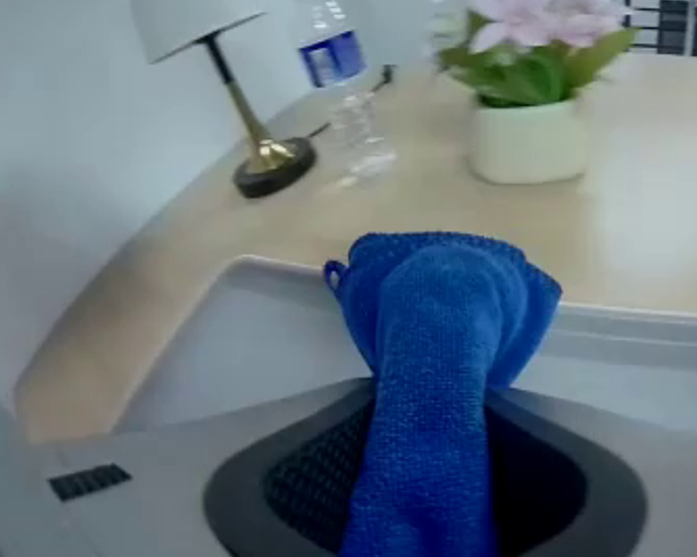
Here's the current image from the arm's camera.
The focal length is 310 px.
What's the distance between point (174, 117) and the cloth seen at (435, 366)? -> 66.2 centimetres
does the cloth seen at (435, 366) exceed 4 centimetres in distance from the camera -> yes
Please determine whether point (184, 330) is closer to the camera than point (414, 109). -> yes
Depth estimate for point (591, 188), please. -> 21.9 centimetres
